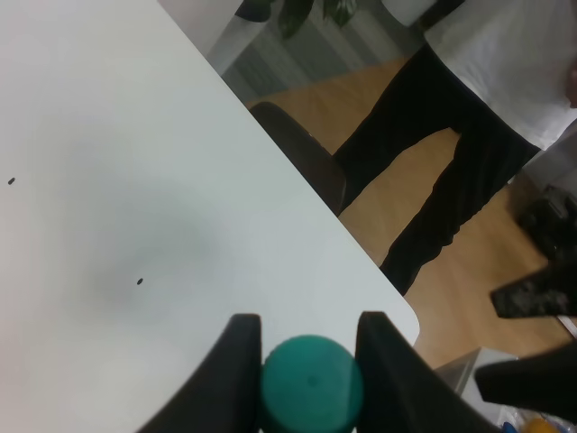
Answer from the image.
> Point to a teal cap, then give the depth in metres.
x=312, y=382, 0.10 m
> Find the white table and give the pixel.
x=109, y=179
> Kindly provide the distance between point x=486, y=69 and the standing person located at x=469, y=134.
0.17 m
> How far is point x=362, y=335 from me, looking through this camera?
0.11 m
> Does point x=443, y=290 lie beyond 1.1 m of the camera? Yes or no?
Yes
